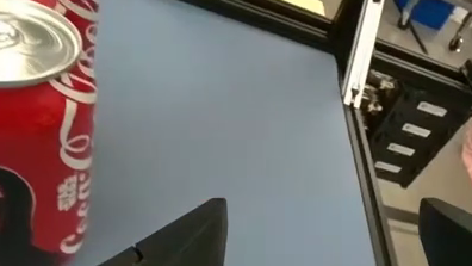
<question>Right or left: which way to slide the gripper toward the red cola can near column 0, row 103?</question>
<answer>Left.</answer>
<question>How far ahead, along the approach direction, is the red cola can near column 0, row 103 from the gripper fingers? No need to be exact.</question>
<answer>~0.02 meters.</answer>
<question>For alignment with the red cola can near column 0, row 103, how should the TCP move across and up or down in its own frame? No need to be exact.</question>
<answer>Left by 0.10 meters, up by 0.03 meters.</answer>
